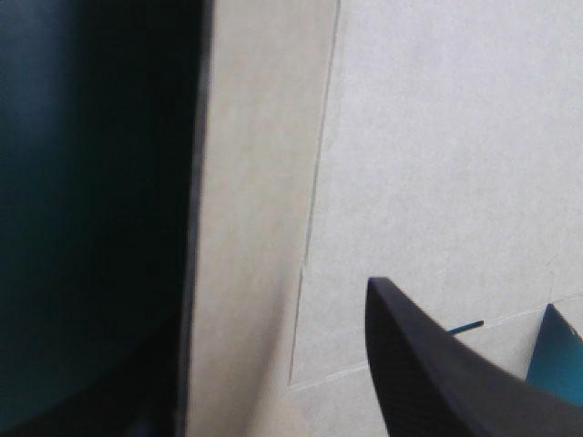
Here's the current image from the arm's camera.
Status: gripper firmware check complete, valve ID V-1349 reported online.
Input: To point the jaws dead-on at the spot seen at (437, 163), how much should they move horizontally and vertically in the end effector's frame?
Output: Right: 6.5 centimeters, up: 1.5 centimeters.
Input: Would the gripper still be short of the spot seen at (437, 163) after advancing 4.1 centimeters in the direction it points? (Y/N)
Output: Y.
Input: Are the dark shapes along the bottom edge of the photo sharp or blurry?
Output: They are blurry and out of focus.
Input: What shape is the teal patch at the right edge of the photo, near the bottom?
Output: The visible part of it is roughly triangular, with a point at the top.
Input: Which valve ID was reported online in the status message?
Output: V-1349
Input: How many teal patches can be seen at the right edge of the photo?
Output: There is one teal patch at the right edge.
